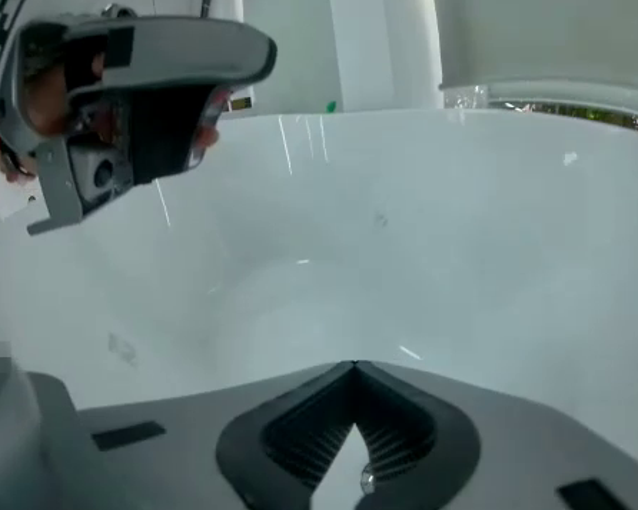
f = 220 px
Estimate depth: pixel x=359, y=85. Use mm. about 449 millimeters
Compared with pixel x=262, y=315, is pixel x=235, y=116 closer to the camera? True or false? false
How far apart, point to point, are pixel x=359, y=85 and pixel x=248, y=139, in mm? about 352 millimeters
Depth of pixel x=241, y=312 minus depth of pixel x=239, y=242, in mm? about -99 millimeters
